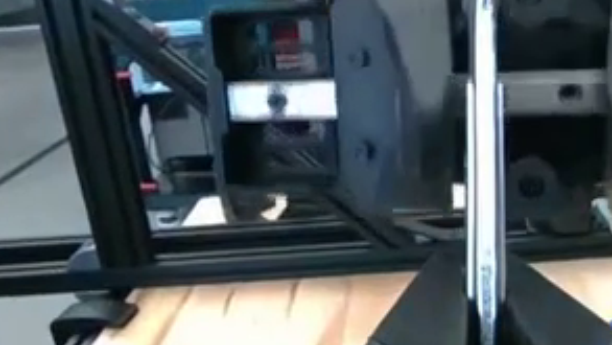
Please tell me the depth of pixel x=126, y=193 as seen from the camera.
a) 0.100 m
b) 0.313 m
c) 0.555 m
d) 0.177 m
c)
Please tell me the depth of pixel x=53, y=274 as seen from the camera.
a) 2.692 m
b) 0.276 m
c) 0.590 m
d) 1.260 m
c)
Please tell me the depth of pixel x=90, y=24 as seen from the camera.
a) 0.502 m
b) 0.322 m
a)
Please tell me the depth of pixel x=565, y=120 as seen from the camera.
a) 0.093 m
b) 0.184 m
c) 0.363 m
b)
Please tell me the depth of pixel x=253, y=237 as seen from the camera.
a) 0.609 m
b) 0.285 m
a)
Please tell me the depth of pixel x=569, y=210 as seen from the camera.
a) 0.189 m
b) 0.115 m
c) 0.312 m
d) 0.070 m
a)
